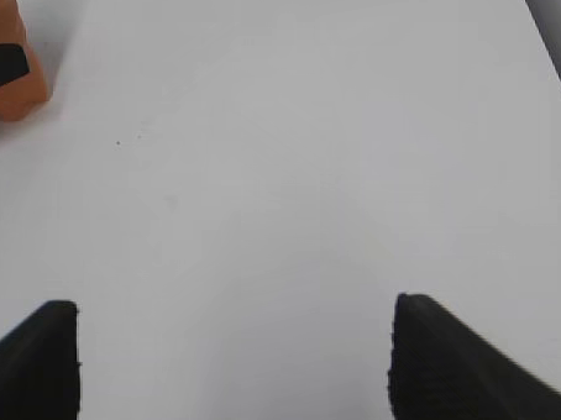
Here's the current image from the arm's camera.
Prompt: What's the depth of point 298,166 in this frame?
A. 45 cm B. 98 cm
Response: A.

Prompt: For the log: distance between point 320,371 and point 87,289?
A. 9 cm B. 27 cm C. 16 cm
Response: C.

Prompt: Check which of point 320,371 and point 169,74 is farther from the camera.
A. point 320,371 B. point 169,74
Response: B.

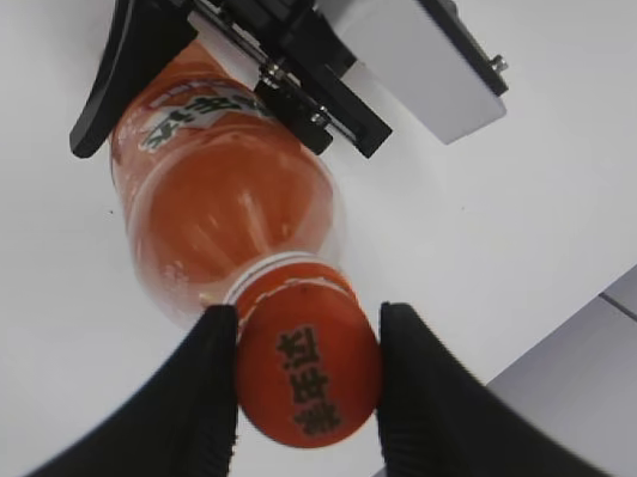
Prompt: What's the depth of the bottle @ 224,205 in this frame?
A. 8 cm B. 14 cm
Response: B.

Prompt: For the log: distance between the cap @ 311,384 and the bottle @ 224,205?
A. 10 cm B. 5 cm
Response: B.

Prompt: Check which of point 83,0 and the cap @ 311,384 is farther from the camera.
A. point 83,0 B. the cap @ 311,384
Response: A.

